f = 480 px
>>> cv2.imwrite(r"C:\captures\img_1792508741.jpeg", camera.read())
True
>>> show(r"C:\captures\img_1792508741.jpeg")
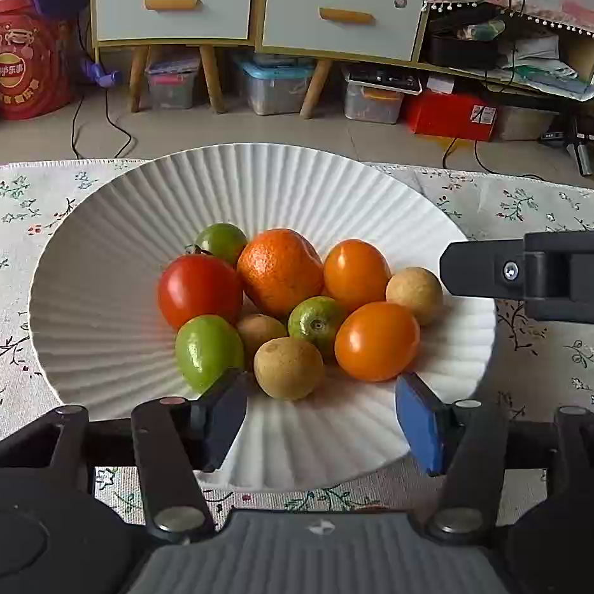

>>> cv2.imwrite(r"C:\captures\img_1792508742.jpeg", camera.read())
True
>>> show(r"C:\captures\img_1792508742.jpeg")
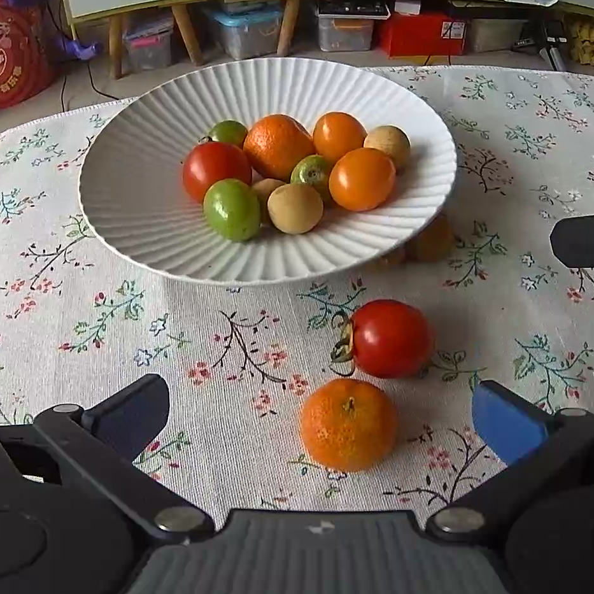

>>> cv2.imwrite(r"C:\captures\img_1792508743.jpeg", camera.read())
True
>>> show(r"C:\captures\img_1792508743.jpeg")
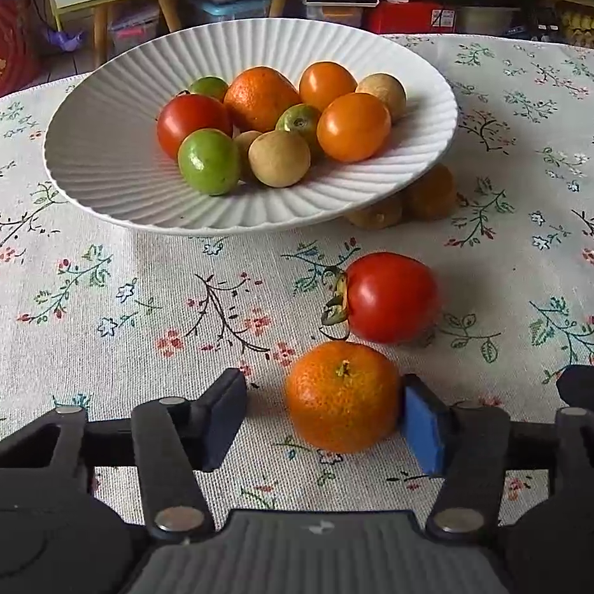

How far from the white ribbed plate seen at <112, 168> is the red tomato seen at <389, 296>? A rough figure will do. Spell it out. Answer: Fourteen centimetres
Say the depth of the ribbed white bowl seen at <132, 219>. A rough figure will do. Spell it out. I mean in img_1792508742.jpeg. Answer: Twenty-two centimetres
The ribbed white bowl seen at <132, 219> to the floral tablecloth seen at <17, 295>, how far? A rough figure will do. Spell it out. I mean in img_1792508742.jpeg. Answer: Nine centimetres
